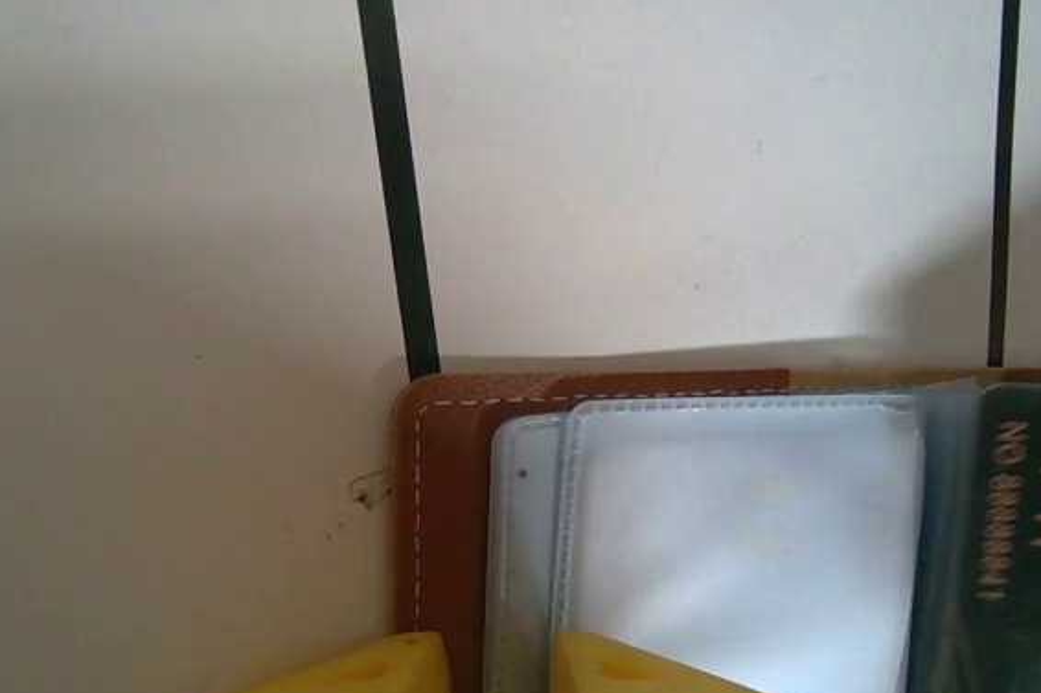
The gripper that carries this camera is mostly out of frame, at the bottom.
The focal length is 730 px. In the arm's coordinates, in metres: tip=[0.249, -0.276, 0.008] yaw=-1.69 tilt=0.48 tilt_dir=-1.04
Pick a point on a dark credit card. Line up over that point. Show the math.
Dark credit card: at (1010, 581)
Spot straight below the gripper: (493, 666)
Error right in the image ≈ 0.069 m
Error up in the image ≈ 0.008 m
Image right, in the arm's axes = (cos(yaw), sin(yaw)) = (cos(-1.69), sin(-1.69)) = (-0.119, -0.993)
Image up, in the arm's axes = (-sin(yaw), cos(yaw)) = (0.993, -0.119)
Move = error right · image right + error up · image up = 0.069 · (-0.119, -0.993) + 0.008 · (0.993, -0.119) = (0.000, -0.069) m
New position = tip + move = (0.249, -0.276) + (0.000, -0.069) = (0.249, -0.345) m
Distance to move = √(0.000² + (-0.069)²) = 0.069 m
Already lined up (within 0.02 m)? 0.069 ≥ 0.02, so no
